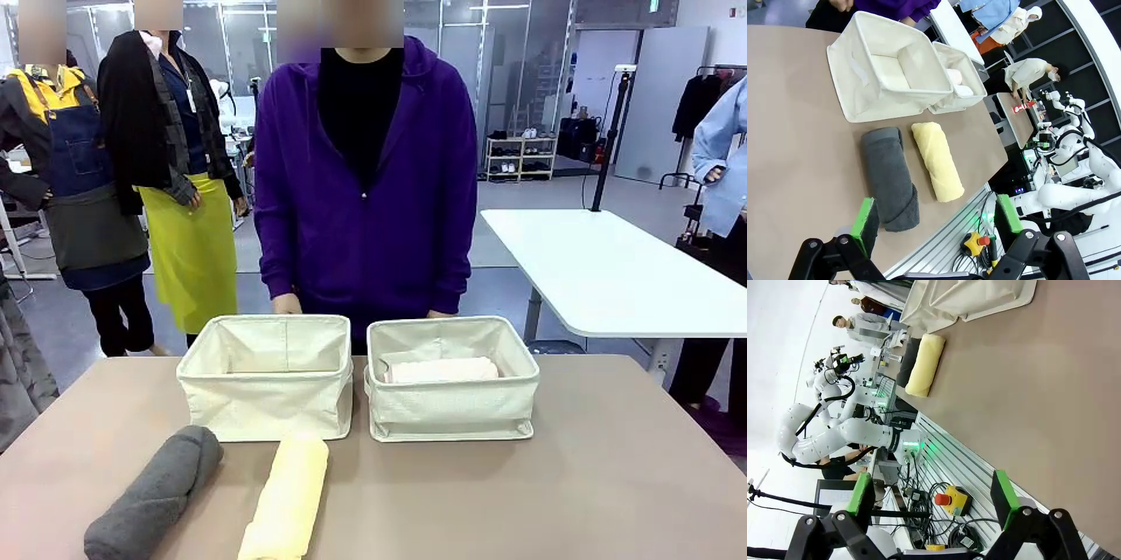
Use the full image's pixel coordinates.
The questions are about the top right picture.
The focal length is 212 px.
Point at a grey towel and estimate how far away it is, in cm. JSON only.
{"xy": [889, 178], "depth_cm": 38.9}
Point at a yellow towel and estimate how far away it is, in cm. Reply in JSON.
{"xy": [936, 160], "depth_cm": 53.9}
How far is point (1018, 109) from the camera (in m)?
2.185
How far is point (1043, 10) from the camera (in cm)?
336.2
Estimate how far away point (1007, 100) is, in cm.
215.6
